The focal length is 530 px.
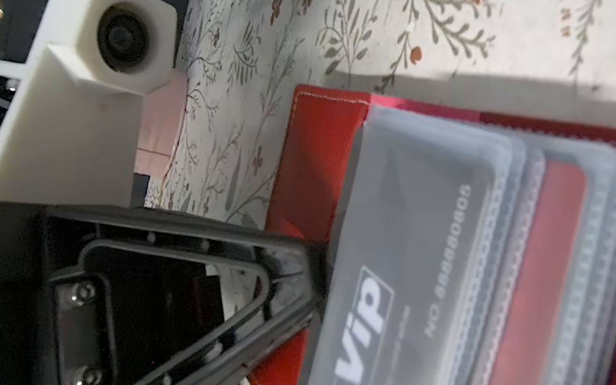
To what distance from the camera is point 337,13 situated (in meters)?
0.212

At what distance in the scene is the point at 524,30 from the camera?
112mm

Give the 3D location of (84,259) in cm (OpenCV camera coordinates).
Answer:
(-5.4, 1.6, 15.2)

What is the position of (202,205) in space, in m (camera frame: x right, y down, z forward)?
(-0.061, 0.007, 0.358)

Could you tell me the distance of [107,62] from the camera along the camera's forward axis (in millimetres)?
179

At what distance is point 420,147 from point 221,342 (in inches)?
3.21

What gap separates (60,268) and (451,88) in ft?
0.355

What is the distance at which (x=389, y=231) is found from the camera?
10.5 centimetres

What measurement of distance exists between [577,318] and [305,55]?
0.188 metres

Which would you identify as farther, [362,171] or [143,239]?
[143,239]

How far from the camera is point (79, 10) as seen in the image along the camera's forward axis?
171 millimetres

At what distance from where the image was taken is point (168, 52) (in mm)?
192

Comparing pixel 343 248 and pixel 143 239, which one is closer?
pixel 343 248

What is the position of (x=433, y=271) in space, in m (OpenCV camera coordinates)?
(0.022, 0.013, 0.090)

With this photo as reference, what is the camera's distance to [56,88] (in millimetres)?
177

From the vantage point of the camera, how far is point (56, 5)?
0.175 m

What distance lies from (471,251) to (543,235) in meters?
0.012

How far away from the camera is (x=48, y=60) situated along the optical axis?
17.5 cm

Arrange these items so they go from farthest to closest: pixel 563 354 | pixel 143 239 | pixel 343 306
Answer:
pixel 143 239 > pixel 343 306 > pixel 563 354

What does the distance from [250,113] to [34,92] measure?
13.2 cm

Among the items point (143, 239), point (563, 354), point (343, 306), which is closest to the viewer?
point (563, 354)

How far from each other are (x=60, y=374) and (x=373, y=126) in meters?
0.095
